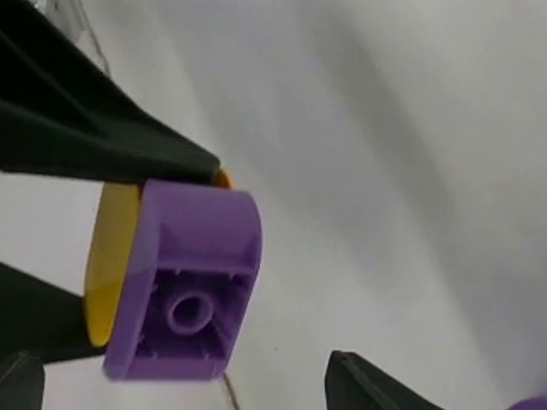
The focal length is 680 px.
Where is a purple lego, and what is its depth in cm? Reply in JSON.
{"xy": [195, 250], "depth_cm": 17.8}
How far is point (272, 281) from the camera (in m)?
0.341
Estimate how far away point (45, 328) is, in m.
0.218
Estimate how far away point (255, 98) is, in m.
0.335
